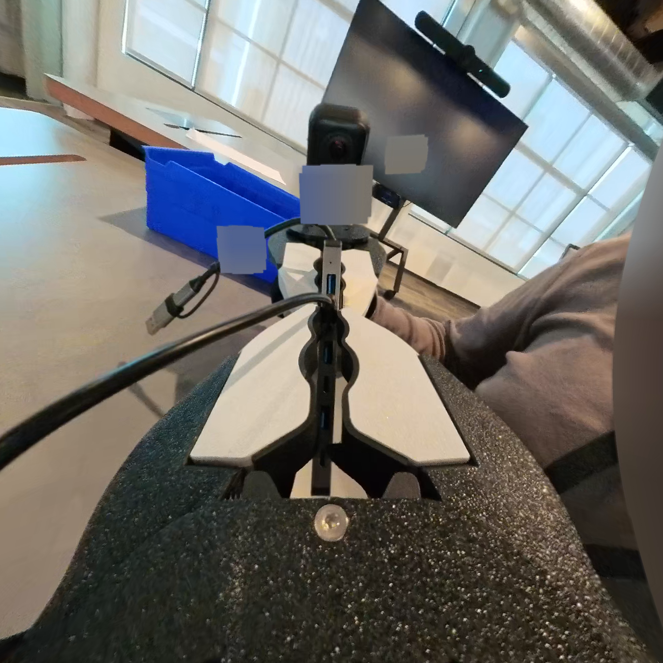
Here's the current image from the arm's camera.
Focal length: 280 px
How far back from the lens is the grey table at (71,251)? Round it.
1 foot
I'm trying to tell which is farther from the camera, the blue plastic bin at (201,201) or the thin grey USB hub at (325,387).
The blue plastic bin
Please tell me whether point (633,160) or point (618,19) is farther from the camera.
Point (633,160)
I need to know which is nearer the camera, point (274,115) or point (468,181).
Point (468,181)
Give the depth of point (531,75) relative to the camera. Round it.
11 feet
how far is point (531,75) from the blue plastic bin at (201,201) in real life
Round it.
15 feet
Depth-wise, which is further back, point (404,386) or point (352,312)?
Point (352,312)
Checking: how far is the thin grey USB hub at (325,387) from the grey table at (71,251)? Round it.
1 foot
